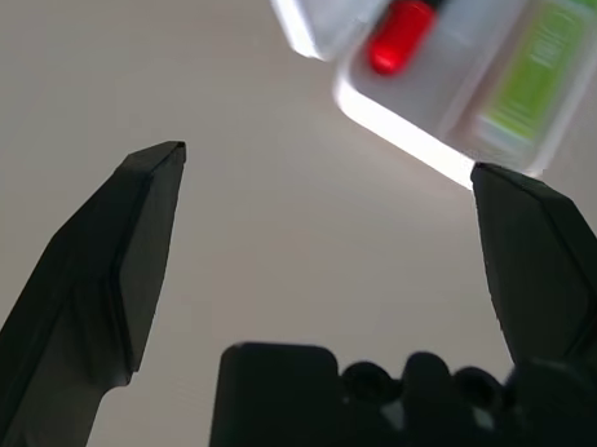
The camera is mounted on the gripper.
### The red cap, length end to end (metres)? Round it.
0.03 meters

### Let me know the depth of the red cap. (in metres) Round it.
0.21 meters

